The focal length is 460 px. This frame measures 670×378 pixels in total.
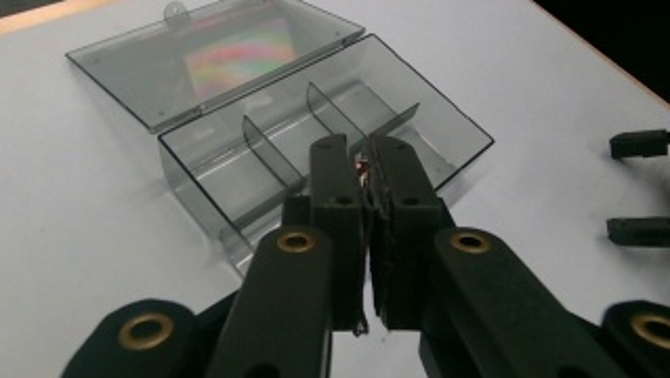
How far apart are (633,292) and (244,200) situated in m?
0.284

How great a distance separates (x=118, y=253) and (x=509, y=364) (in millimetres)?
248

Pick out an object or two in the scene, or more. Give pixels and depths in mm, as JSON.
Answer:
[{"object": "lid", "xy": [208, 51], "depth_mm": 333}]

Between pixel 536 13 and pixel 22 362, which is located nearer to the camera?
pixel 22 362

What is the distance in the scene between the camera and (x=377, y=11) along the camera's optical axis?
16.99 inches

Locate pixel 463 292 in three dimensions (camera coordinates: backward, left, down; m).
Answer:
(-0.065, -0.018, 0.015)

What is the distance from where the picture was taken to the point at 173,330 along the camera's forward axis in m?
0.060

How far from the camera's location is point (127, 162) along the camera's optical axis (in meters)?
0.287

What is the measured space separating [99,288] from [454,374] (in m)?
0.224

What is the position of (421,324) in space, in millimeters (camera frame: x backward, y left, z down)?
(-88, -17, 26)

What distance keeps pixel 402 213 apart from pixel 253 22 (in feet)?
1.064

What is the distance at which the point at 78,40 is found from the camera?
33.1 centimetres

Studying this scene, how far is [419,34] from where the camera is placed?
0.428 m

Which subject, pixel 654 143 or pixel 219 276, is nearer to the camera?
pixel 219 276

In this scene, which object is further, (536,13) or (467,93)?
(536,13)

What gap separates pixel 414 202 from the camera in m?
0.087

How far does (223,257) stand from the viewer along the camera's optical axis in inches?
10.64

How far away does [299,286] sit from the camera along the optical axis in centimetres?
6.6
